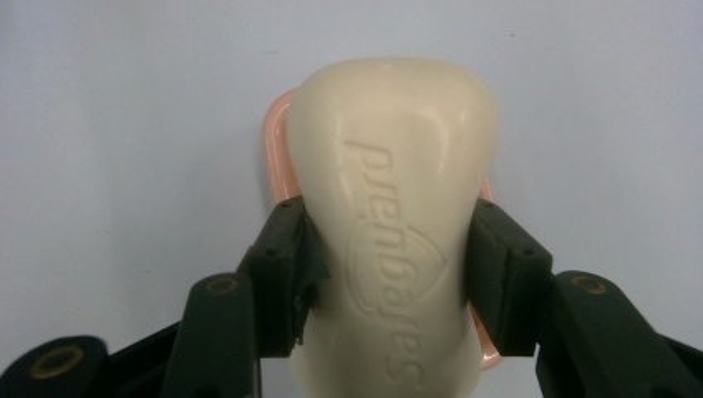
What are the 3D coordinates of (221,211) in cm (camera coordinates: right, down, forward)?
(-5.9, 0.6, 16.3)

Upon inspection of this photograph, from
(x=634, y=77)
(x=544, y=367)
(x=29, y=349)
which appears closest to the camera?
(x=544, y=367)

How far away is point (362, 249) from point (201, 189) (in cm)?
11.0

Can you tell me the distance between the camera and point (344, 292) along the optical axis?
8.2cm

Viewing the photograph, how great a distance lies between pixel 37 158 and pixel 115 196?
0.039 m

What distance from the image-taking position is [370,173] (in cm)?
8.1

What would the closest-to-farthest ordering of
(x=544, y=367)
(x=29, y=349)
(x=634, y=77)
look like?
(x=544, y=367) < (x=29, y=349) < (x=634, y=77)

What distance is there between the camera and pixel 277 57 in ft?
0.568

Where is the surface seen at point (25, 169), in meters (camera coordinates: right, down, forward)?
(-0.145, -0.013, 0.159)

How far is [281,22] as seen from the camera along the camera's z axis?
0.575ft

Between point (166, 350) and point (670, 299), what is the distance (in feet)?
0.726

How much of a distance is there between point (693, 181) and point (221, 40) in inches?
9.69

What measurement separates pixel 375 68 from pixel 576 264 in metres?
0.150

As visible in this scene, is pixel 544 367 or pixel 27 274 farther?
pixel 27 274

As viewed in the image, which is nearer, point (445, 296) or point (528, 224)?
point (445, 296)

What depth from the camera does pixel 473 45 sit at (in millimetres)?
181

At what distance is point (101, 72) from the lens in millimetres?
166

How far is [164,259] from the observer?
0.160 m

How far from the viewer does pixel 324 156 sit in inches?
3.25

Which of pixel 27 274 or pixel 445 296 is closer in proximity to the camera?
pixel 445 296

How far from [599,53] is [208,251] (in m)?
0.218

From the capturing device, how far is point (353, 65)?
0.087 meters

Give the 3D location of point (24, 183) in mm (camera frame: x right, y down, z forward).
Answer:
(-145, -7, 159)
